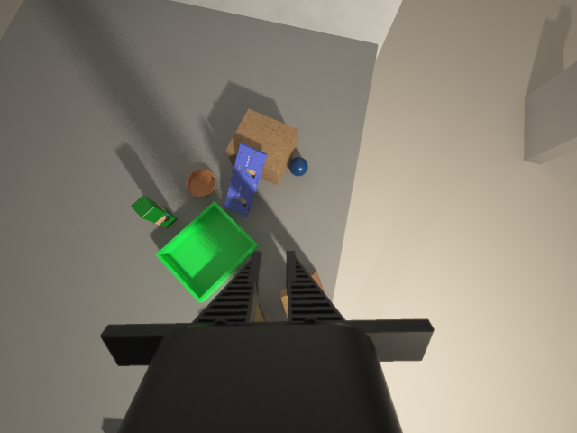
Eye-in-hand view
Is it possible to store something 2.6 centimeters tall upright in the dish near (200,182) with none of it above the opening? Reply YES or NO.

NO

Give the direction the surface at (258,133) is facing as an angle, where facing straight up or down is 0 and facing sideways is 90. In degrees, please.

0 deg

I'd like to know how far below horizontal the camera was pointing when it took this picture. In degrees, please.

77 deg

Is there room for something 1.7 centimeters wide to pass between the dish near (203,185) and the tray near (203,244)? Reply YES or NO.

YES

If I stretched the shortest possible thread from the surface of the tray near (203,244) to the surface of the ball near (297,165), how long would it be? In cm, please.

15.3 centimeters

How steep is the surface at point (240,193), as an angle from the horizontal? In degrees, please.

40 deg

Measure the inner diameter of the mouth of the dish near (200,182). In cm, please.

5.6 centimeters

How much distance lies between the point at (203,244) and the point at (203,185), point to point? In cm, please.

12.3 centimeters

